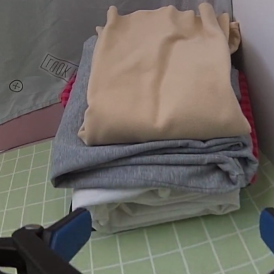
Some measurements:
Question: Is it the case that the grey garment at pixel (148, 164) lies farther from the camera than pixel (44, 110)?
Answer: No

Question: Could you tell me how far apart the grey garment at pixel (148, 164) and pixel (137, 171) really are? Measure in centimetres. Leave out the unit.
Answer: 1.5

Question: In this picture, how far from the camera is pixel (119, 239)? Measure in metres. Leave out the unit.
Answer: 0.348

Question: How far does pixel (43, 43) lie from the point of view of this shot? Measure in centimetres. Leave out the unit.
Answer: 51.1

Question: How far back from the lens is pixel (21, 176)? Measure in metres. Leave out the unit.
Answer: 0.502

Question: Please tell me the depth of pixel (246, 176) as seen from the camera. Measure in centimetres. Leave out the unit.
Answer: 27.4

